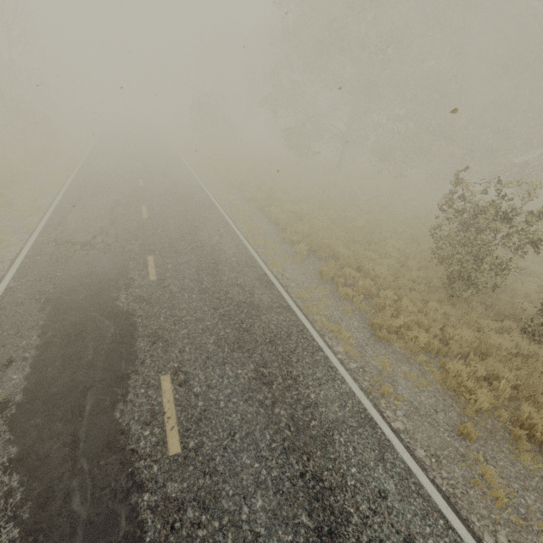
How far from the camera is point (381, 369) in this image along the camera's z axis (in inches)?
255

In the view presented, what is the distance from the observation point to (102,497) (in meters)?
3.66

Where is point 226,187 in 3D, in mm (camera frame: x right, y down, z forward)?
(-3017, -5555, 18047)

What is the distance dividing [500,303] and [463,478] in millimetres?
6324

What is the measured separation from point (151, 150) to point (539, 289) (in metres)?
28.5

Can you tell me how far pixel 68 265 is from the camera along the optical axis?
816 cm

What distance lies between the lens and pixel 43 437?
4.21m

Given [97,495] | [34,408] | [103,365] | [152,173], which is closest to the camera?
[97,495]

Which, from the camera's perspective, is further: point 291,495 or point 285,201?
point 285,201

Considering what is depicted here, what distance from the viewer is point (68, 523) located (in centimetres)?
341

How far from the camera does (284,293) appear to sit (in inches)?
329

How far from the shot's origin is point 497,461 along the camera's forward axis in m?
4.96

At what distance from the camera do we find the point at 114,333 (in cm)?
611

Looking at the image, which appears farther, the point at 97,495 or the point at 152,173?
the point at 152,173

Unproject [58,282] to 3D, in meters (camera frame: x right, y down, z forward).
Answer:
(-5.85, 0.31, 7.44)

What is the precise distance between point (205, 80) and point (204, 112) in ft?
90.2

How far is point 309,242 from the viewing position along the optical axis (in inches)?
446

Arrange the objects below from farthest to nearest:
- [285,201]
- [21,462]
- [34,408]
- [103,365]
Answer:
[285,201] → [103,365] → [34,408] → [21,462]

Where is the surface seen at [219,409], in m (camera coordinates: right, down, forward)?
(-0.94, 2.48, 4.89)

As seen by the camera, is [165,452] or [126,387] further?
[126,387]

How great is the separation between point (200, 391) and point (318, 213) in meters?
12.5
